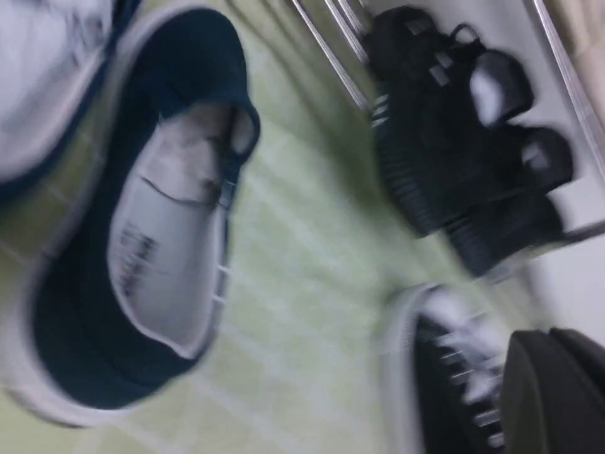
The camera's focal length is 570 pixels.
Okay, the shoes at (460,145) versus the point at (167,273): which one's closer to the camera?
The point at (167,273).
Work out how far the point at (472,209) is from the camera's viewpoint. Measure in cm.
Approx. 47.4 cm.
Is the point at (50,204) at a shallower depth than the point at (384,74)? True or false?
True.
